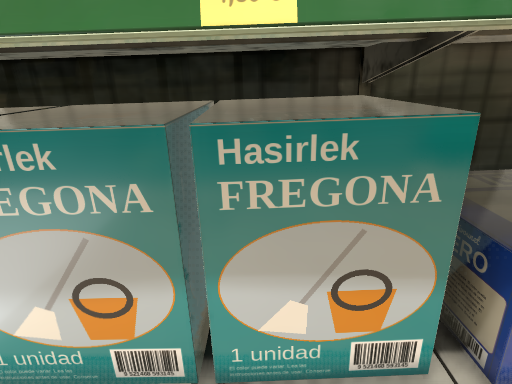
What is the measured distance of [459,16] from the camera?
197 millimetres

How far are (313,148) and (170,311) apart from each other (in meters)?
0.224

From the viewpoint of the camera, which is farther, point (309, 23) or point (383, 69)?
point (383, 69)

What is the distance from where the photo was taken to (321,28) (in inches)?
7.80

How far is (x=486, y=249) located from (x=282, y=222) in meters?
0.244

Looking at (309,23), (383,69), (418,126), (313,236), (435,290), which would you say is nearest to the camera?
(309,23)

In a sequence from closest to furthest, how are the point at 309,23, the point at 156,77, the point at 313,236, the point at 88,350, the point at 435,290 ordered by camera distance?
the point at 309,23
the point at 313,236
the point at 435,290
the point at 88,350
the point at 156,77

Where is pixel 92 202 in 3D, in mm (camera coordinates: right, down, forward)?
(-152, 10, 295)

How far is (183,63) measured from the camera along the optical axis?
2.031 feet

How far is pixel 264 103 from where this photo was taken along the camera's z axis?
0.448 metres

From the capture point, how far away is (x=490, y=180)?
531 millimetres

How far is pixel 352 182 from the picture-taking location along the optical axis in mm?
290

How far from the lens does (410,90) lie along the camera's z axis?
0.638m

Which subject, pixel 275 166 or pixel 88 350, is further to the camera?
pixel 88 350

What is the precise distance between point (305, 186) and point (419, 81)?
1.613ft

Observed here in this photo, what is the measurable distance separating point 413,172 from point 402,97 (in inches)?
16.67

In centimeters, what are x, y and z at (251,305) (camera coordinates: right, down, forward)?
(-0.5, 11.9, 33.4)

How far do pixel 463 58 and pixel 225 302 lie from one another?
64.3 centimetres

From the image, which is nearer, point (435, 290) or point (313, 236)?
point (313, 236)

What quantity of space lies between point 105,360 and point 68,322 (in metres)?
0.062

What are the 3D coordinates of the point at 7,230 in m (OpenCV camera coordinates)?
(-0.240, 0.037, 0.306)

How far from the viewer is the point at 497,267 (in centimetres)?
34.3

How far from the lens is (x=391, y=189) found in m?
0.293
